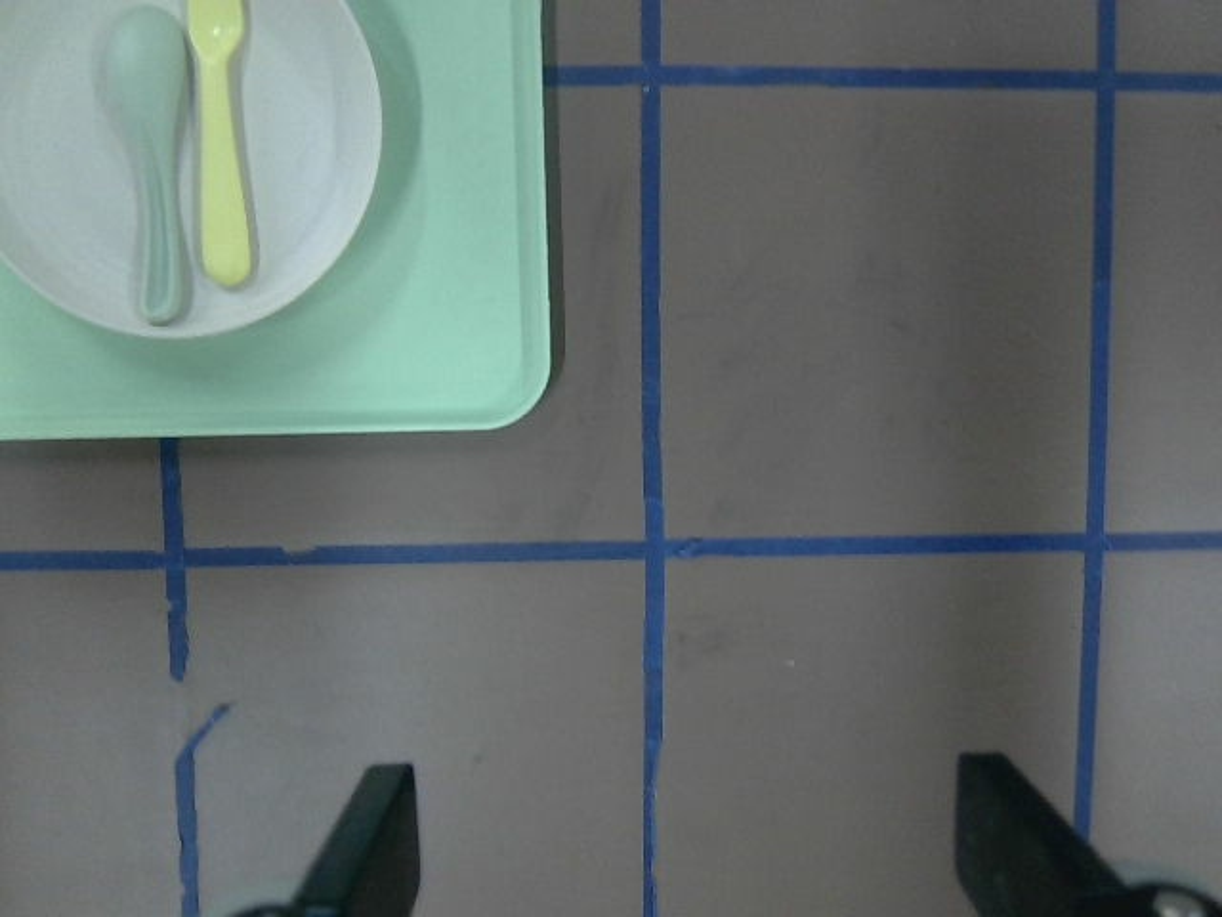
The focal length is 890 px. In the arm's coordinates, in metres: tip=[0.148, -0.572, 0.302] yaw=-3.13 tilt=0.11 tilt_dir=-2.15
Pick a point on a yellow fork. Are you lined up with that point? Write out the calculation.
Yellow fork: pixel (218, 151)
Where the gripper would land: (609, 562)
Error right in the picture: about -0.187 m
Error up in the picture: about 0.206 m
Picture right, in the arm's axes = (cos(yaw), sin(yaw)) = (cos(-3.13), sin(-3.13)) = (-1.000, -0.012)
Picture up, in the arm's axes = (-sin(yaw), cos(yaw)) = (0.012, -1.000)
Move = error right * picture right + error up * picture up = -0.187 * (-1.000, -0.012) + 0.206 * (0.012, -1.000) = (0.189, -0.204) m
New position = tip + move = (0.148, -0.572) + (0.189, -0.204) = (0.337, -0.776) m
Length of the move = sqrt(0.189^2 + (-0.204)^2) = 0.278 m
Lined up (within 0.02 m)? 0.278 >= 0.02, so no
